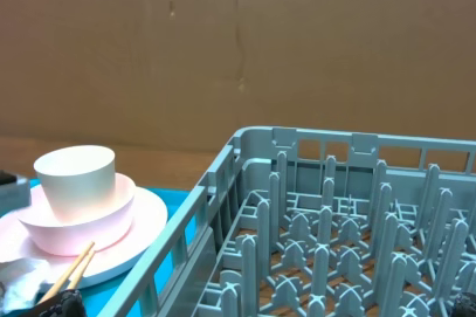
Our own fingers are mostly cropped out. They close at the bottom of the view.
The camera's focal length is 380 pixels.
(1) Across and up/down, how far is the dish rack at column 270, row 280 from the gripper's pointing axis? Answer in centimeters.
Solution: 0.3 to the right, 16.2 down
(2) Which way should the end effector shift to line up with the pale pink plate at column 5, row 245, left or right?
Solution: left
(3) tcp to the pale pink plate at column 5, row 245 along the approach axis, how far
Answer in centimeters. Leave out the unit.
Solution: 24.1
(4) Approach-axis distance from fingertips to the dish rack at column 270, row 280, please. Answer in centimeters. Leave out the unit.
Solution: 20.2
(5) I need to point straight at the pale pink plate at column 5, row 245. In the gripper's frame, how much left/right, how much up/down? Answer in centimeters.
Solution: 26.4 to the left, 15.3 down
